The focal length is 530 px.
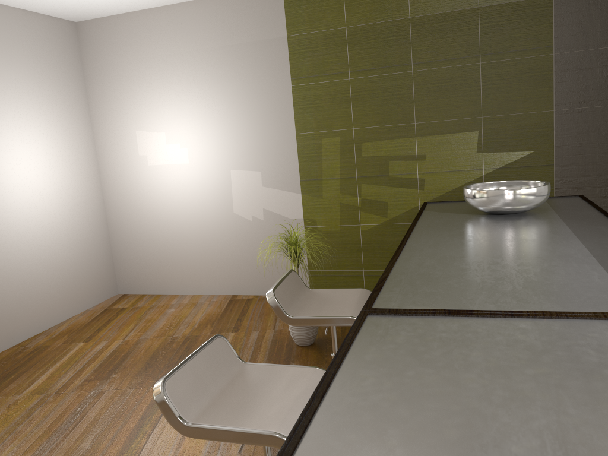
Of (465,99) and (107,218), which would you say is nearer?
(465,99)

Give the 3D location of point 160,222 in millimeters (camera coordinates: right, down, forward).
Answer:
(-1440, -56, 5267)

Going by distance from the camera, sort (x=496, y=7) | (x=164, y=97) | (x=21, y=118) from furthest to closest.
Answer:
(x=164, y=97) → (x=21, y=118) → (x=496, y=7)

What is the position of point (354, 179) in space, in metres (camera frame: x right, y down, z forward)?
(0.44, -0.42, 4.59)

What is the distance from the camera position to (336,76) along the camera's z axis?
446 cm

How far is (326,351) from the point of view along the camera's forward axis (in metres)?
3.66

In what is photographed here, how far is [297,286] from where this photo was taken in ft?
8.20

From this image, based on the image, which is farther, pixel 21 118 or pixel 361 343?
pixel 21 118

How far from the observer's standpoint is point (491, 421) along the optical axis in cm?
65

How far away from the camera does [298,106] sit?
4609 millimetres

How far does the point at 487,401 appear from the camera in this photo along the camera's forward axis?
0.69m

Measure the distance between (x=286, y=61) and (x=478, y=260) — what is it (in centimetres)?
358

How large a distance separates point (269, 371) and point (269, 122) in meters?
3.32

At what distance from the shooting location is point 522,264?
131 centimetres

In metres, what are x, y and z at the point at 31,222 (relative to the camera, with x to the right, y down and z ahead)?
(-2.34, -0.05, 4.53)

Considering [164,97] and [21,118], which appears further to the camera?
[164,97]

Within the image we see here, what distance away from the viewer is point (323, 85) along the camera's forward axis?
451cm

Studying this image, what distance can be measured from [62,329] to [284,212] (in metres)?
2.20

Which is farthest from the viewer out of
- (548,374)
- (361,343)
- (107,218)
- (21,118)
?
(107,218)

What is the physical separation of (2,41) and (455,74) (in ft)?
12.1

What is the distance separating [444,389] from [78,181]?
16.4ft

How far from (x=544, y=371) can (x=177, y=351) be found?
3453mm

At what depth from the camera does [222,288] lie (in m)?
5.20
